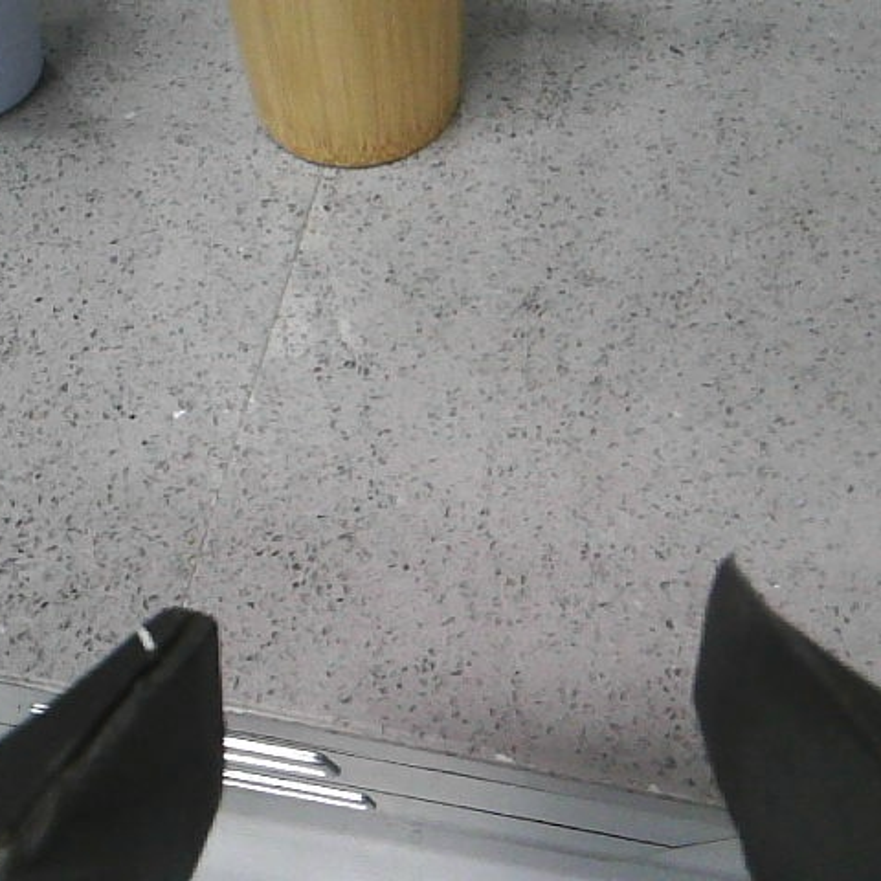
Q1. How far do the arm's fingertips sit from the taller bamboo holder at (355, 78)?
A: 36.8 inches B: 18.4 inches C: 73.9 inches D: 9.1 inches
A1. D: 9.1 inches

